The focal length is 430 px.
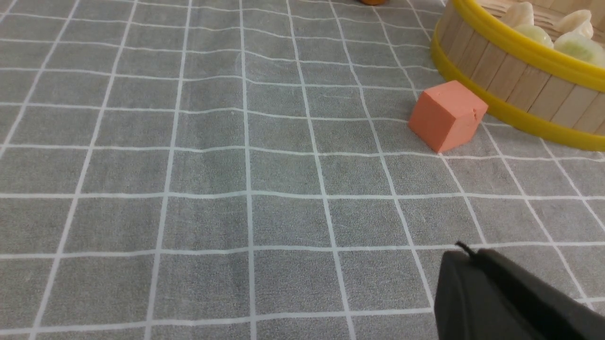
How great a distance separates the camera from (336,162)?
0.30 metres

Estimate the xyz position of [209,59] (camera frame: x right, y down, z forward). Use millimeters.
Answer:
(-81, -98, 361)

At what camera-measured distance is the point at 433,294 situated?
0.790 feet

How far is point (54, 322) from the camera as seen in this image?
0.20 meters

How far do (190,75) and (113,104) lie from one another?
0.07m

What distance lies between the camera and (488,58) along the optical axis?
35.6cm

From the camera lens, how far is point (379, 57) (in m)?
0.41

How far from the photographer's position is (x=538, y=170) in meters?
0.34

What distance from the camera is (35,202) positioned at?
0.780 ft

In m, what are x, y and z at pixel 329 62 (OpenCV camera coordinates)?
(0.022, -0.104, 0.393)

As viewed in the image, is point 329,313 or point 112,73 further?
point 112,73

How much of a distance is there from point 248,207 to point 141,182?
6.6 centimetres

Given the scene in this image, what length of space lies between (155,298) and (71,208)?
0.07 metres

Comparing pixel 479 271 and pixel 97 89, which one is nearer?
pixel 479 271

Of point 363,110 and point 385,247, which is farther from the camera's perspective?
point 363,110

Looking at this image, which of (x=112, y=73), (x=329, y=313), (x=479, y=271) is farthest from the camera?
(x=112, y=73)

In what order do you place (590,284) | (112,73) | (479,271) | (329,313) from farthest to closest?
1. (112,73)
2. (590,284)
3. (329,313)
4. (479,271)

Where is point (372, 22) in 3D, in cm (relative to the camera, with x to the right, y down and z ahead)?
(7.3, -16.6, 46.7)

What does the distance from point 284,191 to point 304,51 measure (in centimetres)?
17.9

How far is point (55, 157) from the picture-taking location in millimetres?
262

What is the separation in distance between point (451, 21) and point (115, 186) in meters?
0.32

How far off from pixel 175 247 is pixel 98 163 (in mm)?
79

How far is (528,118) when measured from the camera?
35.0cm
